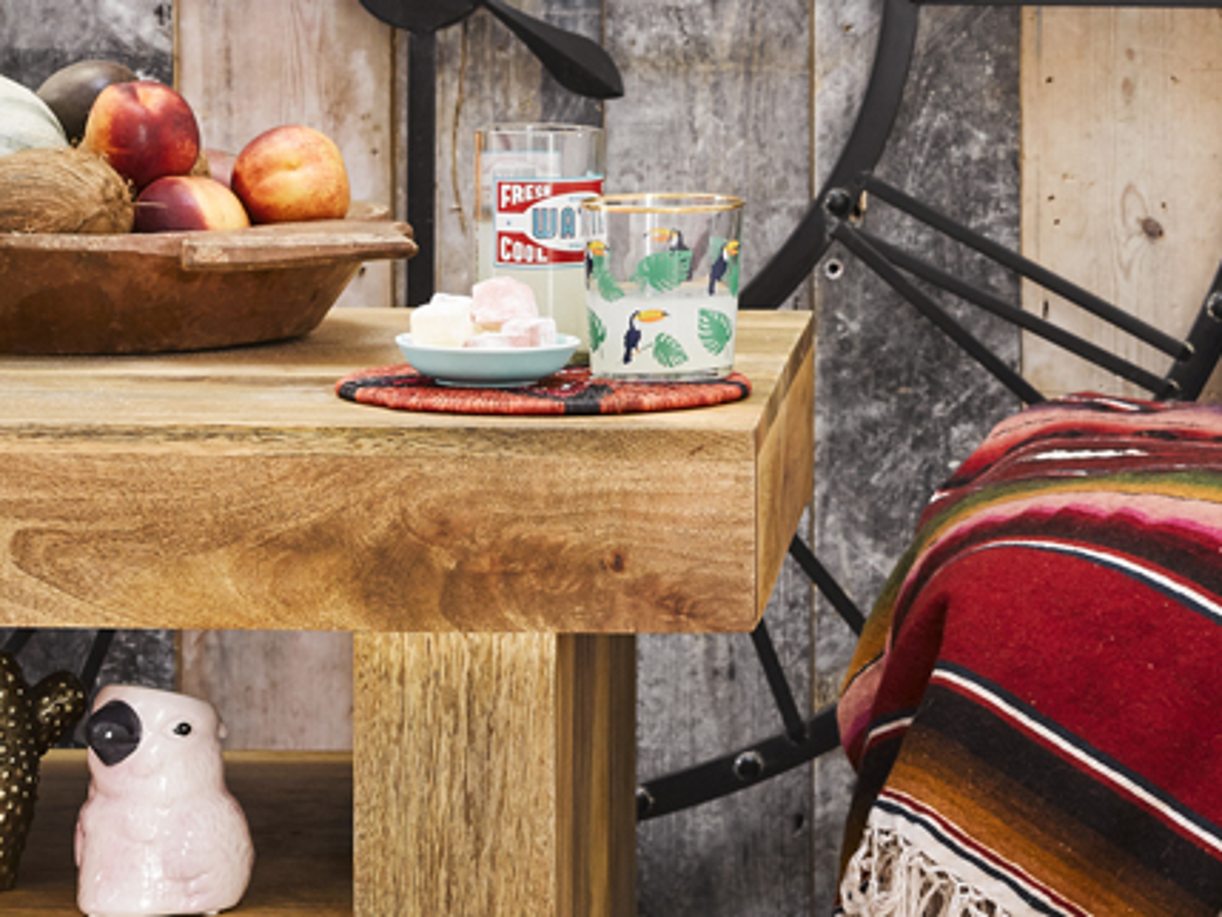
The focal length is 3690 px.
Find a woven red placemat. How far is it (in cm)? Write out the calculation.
Position in the image: (539, 394)
Opposite edges: (343, 394), (750, 394)
Span in pixels = 750 - 343 = 407 px
Actual span: about 19.1 cm
Distance = focal length * actual span / span in pixels = 3690 * 19.1 / 407 = 173.2 cm
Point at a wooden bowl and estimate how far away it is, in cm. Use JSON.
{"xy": [149, 286], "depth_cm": 189.9}
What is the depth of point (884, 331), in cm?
246.4
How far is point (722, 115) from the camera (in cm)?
242.9
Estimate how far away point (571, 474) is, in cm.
164.9
